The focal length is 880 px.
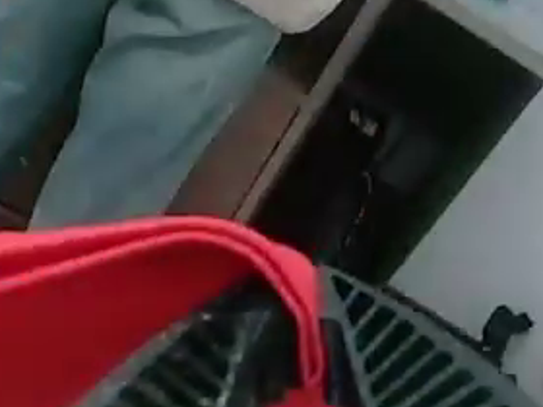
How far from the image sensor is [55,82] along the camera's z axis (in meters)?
0.972

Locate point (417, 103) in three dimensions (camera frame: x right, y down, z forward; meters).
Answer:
(0.256, -0.175, 1.519)

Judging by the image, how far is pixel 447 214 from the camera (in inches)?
62.26

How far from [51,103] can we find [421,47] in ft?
2.265

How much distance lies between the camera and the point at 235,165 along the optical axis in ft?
4.082

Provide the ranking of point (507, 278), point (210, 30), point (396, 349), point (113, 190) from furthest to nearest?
point (507, 278) → point (113, 190) → point (210, 30) → point (396, 349)

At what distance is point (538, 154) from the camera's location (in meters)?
1.529

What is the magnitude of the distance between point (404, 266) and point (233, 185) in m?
0.505

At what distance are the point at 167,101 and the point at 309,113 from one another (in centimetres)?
32.2

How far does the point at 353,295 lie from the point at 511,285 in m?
1.521

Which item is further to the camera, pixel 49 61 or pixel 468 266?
pixel 468 266

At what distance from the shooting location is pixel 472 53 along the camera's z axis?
4.749 ft

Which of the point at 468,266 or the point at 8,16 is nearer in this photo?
the point at 8,16

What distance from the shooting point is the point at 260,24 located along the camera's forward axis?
873 millimetres

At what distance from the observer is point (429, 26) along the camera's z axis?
4.684ft

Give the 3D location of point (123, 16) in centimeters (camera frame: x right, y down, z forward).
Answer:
(-14.6, -18.6, 88.5)

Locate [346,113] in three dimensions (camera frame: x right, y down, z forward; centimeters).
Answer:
(13.0, -15.8, 153.3)

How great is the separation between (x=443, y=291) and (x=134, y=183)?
0.848m

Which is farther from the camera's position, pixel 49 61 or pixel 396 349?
pixel 49 61

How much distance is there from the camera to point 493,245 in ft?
5.187

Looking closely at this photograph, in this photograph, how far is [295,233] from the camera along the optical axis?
1.660 m

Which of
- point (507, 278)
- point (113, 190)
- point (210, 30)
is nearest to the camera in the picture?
point (210, 30)

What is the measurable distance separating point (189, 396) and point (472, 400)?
32 millimetres
